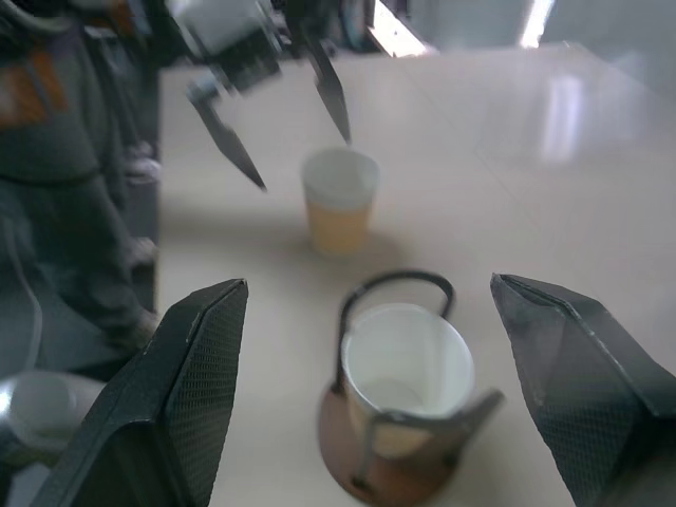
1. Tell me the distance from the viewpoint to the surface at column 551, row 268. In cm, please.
41.0 cm
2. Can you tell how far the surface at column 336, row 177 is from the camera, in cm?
37.8 cm
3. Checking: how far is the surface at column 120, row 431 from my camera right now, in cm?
5.6 cm
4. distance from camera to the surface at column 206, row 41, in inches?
8.6 in
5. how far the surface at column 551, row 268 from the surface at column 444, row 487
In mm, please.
242 mm
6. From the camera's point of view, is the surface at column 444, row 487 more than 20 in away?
no
